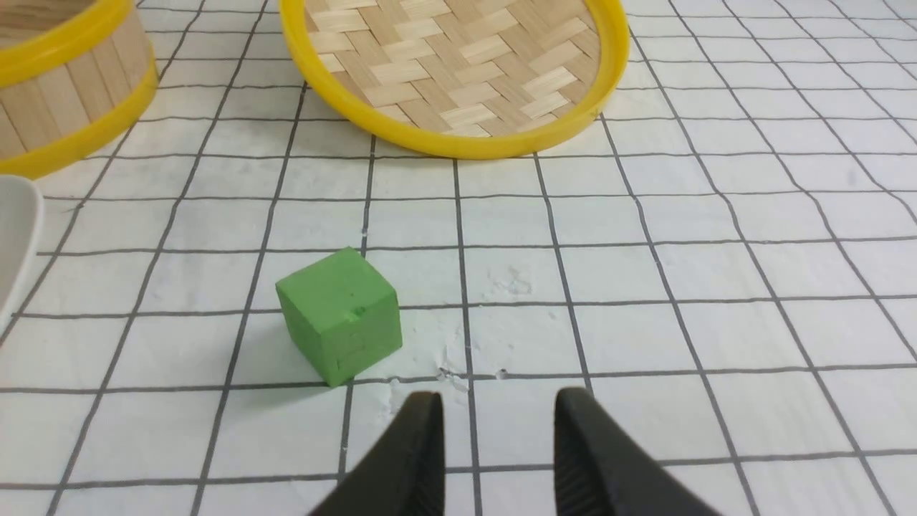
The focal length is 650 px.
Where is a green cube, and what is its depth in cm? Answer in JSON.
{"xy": [339, 298], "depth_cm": 24.6}
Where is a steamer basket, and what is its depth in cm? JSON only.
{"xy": [476, 79], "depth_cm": 42.3}
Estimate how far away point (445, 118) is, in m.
0.39
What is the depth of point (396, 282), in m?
0.30
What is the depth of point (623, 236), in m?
0.33
